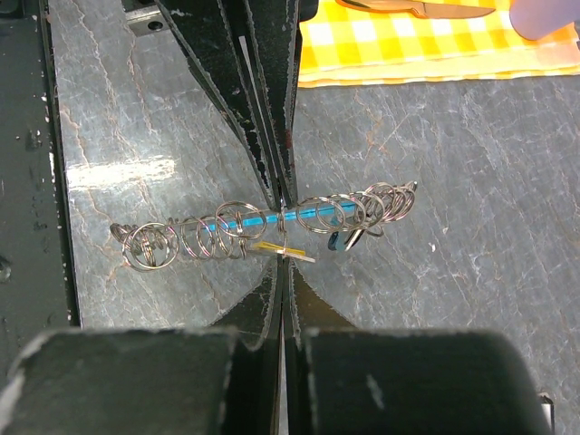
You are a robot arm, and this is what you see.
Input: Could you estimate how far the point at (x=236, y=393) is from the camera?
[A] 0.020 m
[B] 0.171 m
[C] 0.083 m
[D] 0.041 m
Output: D
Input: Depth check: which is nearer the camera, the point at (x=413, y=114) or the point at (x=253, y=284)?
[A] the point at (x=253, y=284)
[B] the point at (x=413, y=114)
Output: A
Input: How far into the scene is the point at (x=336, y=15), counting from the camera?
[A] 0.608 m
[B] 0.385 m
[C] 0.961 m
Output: B
